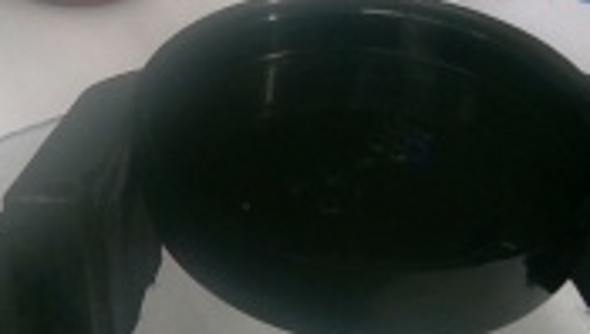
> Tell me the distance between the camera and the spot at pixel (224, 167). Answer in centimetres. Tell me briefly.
It's roughly 10.6 cm from the lens.
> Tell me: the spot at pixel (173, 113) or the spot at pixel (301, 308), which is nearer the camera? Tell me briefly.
The spot at pixel (301, 308) is closest.
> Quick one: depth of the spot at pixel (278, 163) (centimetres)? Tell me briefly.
About 10.8 cm.
